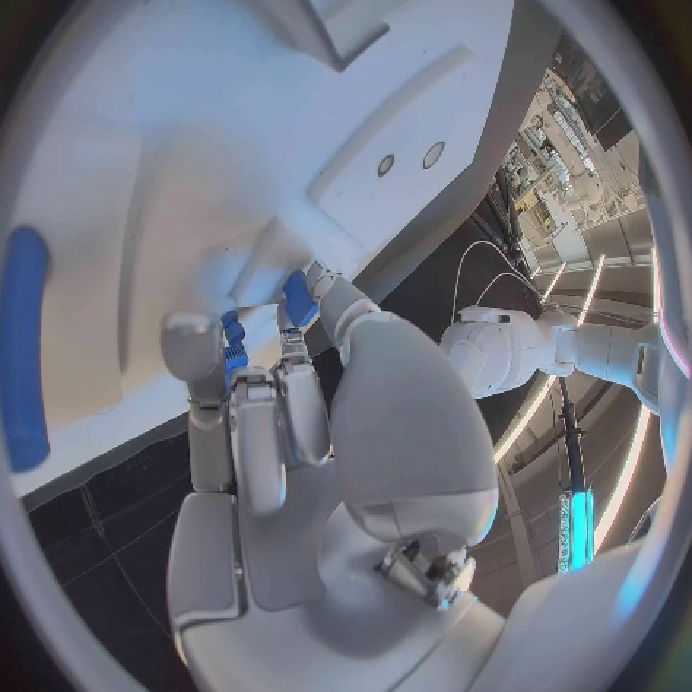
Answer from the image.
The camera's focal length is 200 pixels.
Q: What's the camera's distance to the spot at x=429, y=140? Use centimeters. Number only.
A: 9.3
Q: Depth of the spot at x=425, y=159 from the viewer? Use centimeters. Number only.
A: 10.9
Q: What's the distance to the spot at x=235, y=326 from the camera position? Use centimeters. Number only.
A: 11.8
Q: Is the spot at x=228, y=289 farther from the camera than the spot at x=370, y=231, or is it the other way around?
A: spot at x=370, y=231
